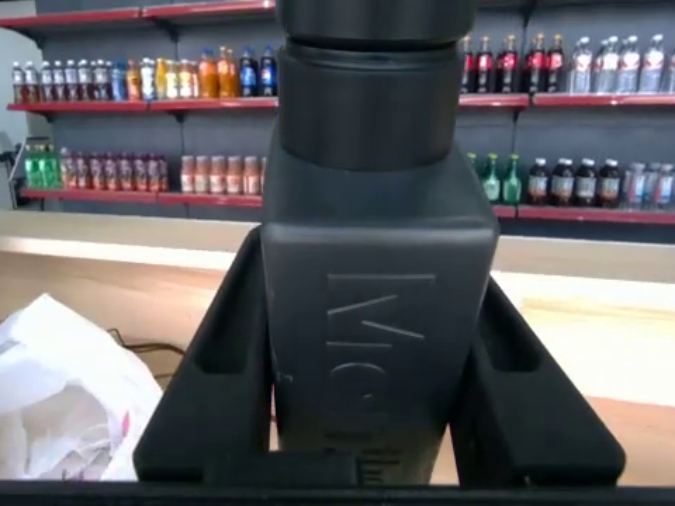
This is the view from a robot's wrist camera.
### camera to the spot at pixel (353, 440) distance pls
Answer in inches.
~3.7 inches

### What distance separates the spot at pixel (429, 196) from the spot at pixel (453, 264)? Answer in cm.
~1.1 centimeters

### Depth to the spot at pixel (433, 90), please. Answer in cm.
~7.0 centimeters

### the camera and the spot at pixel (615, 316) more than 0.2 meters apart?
yes

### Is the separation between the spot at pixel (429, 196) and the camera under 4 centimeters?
no

